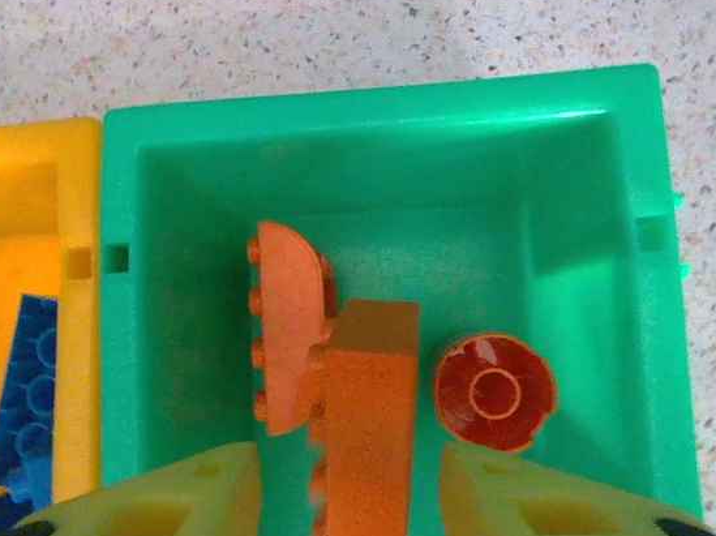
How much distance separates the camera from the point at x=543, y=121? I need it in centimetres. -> 10.7 cm
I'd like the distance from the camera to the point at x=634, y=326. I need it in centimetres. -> 10.1 cm
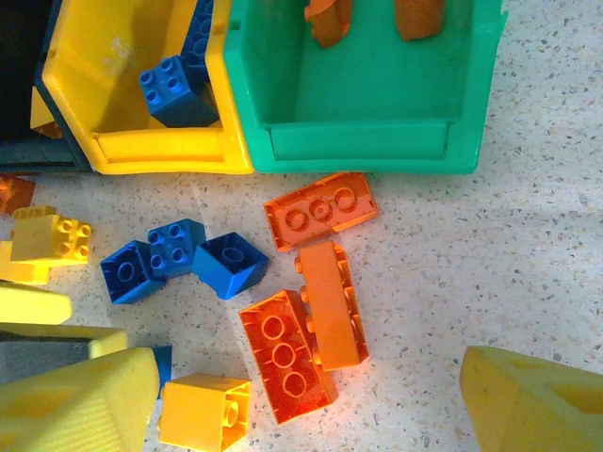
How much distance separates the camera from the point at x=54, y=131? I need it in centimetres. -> 28.6 cm
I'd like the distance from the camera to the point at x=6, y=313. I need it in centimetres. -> 21.1 cm
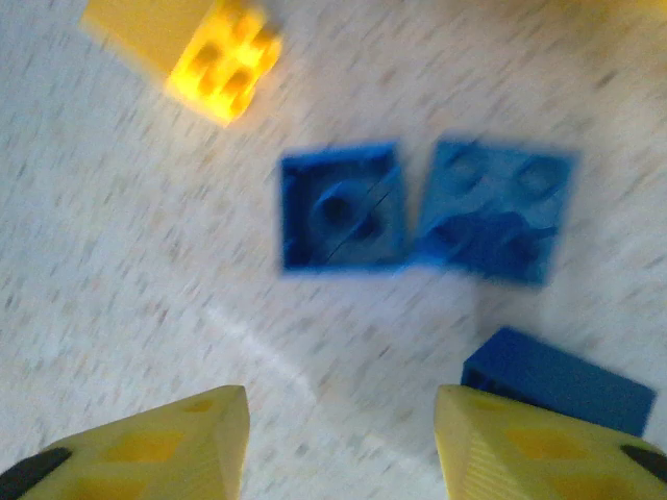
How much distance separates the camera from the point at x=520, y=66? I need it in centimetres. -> 11.0 cm
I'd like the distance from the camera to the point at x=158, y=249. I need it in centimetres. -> 14.4 cm
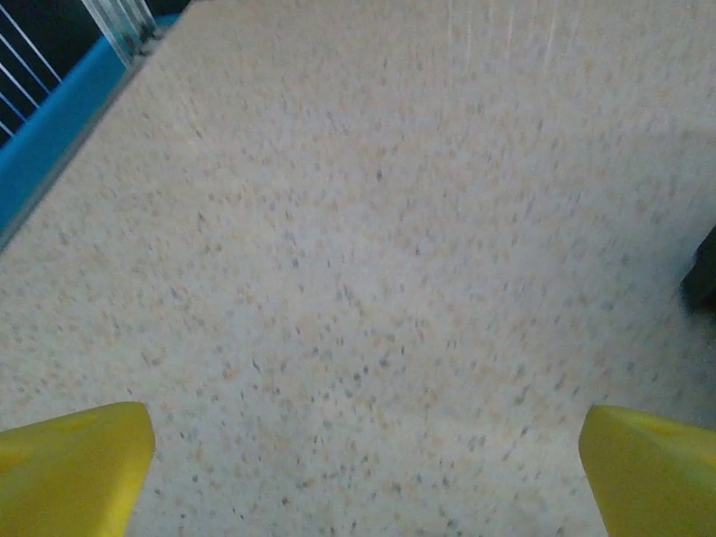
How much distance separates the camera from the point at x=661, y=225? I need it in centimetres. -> 19.4 cm
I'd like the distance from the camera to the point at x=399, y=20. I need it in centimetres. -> 33.7 cm
